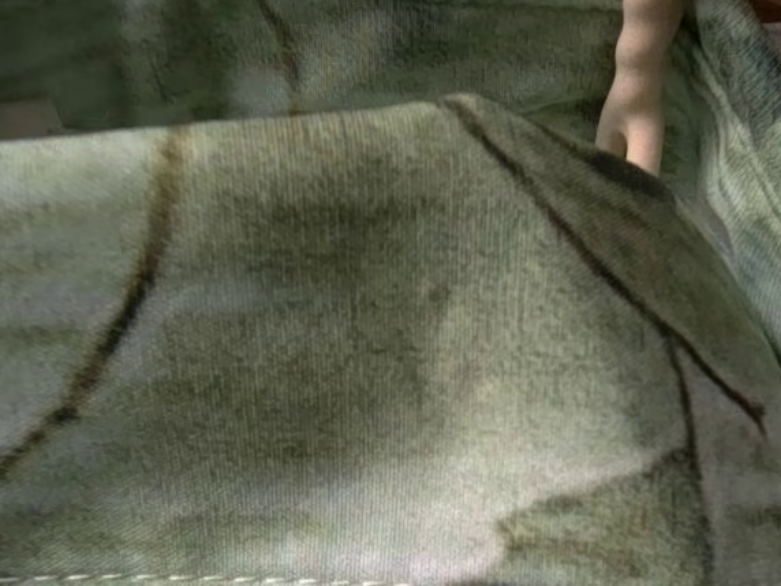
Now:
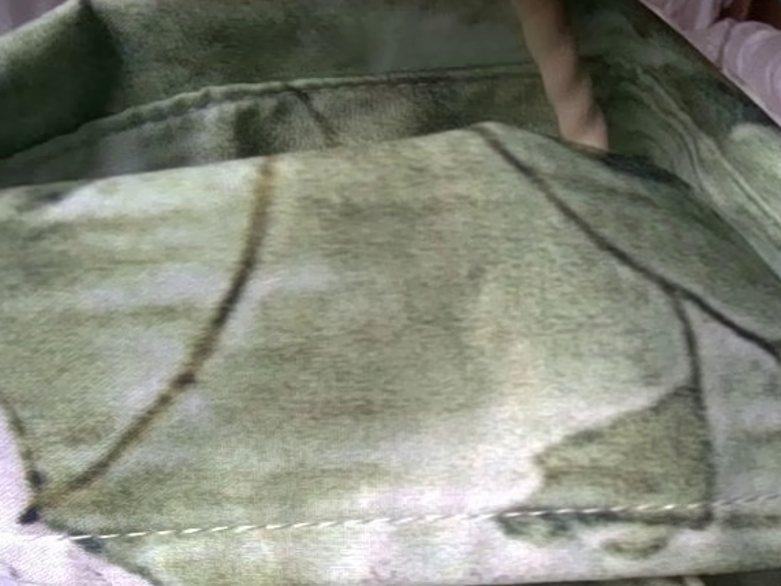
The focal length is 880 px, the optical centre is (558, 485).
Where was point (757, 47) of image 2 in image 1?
out of view
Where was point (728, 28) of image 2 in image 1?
out of view
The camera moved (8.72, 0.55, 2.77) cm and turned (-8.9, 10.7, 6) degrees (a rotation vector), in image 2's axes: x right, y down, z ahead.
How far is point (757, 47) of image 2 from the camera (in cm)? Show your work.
Match in image 1: out of view, so can't triangulate
Depth ~ 147.1 cm
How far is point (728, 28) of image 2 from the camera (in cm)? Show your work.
Match in image 1: out of view, so can't triangulate
Depth ~ 162.9 cm
